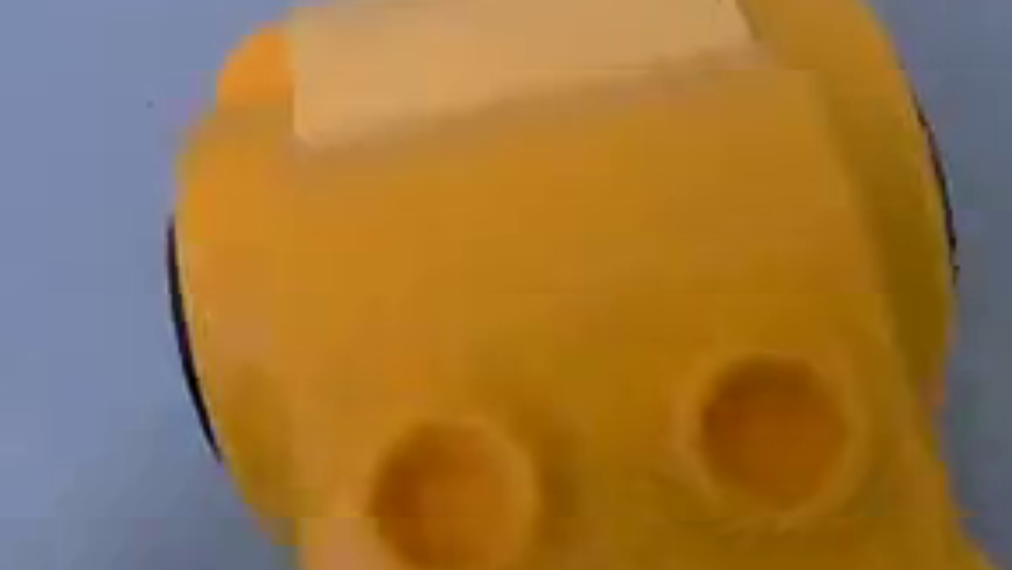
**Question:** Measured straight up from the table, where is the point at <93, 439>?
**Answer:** 0.0 inches

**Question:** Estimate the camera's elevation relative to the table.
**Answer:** 5.4 inches

